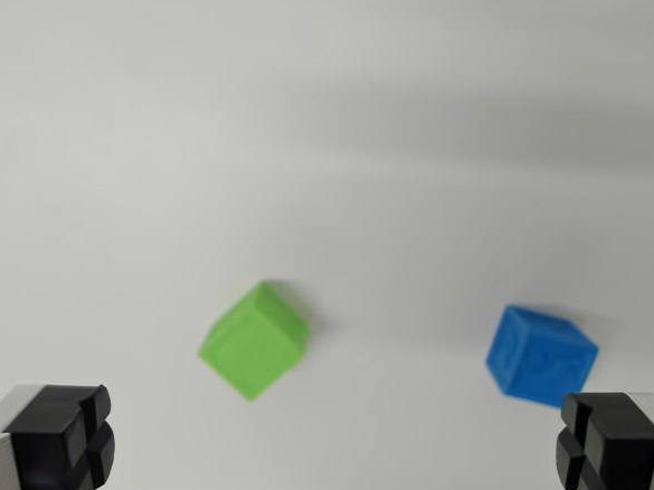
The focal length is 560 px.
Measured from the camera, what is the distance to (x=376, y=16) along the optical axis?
1.312ft

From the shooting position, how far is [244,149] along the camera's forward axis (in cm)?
42.3

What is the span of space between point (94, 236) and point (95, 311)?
61 mm

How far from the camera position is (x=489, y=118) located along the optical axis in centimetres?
41.4

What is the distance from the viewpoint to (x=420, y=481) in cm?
48.3

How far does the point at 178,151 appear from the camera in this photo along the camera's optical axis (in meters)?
0.424

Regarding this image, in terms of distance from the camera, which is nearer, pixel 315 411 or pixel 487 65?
pixel 487 65

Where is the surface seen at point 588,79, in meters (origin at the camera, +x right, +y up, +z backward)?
(0.188, 0.119, -0.406)

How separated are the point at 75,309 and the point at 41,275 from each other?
0.036 meters

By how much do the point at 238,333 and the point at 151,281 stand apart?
0.307 feet

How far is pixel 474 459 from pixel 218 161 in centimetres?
32.4

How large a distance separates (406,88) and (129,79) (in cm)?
19.8

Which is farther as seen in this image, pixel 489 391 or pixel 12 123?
pixel 489 391

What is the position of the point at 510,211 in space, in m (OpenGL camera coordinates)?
(0.140, 0.026, -0.429)

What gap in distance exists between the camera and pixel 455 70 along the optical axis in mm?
407

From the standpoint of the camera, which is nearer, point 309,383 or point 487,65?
point 487,65

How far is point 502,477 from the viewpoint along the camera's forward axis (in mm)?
480

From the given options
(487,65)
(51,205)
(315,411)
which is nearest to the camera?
(487,65)

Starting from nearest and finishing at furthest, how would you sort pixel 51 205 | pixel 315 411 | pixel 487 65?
pixel 487 65 < pixel 51 205 < pixel 315 411

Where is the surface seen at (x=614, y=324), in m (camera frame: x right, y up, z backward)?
(0.230, -0.064, -0.447)

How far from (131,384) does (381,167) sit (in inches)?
10.51

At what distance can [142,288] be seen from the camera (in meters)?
0.449

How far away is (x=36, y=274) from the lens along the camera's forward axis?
44.8 cm
